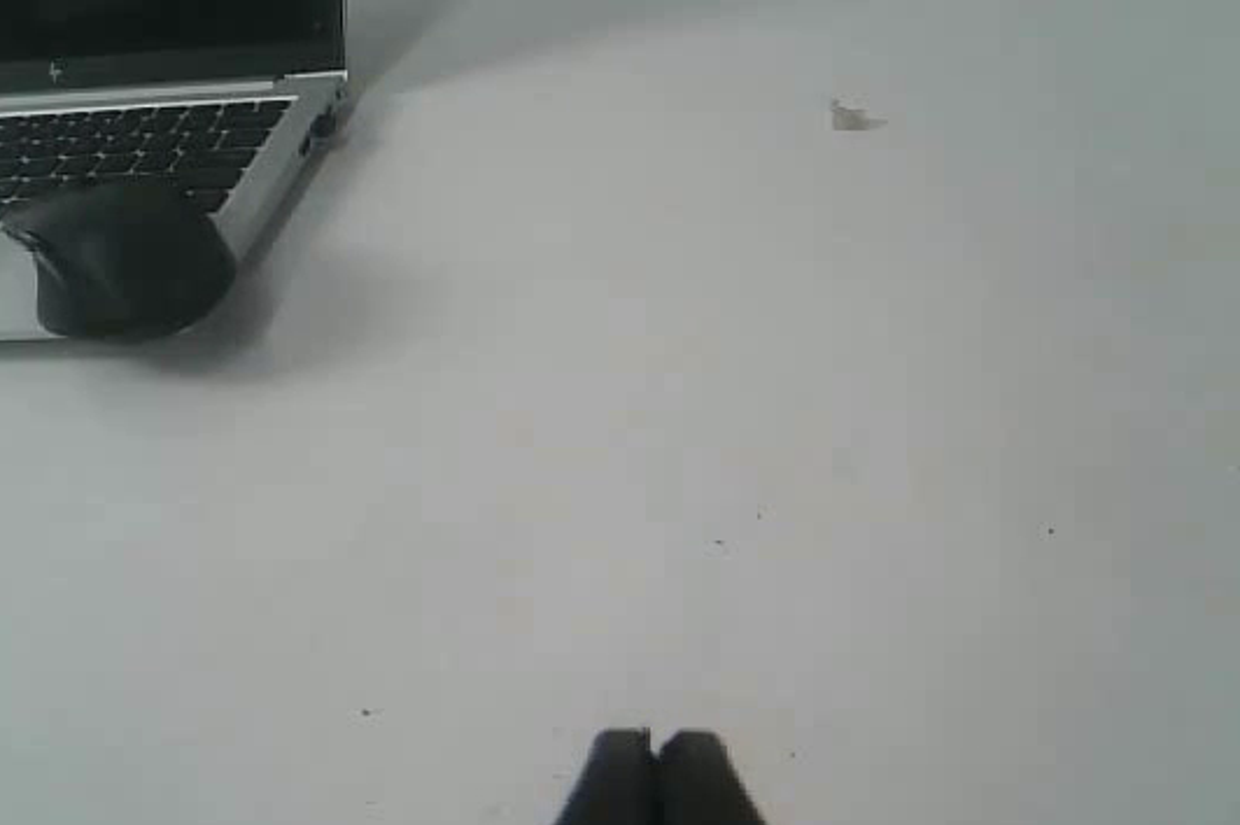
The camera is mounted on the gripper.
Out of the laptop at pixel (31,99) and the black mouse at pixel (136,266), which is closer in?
The black mouse.
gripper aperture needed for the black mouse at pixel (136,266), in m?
0.064 m.
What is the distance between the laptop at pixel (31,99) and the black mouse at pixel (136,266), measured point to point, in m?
0.243 m.
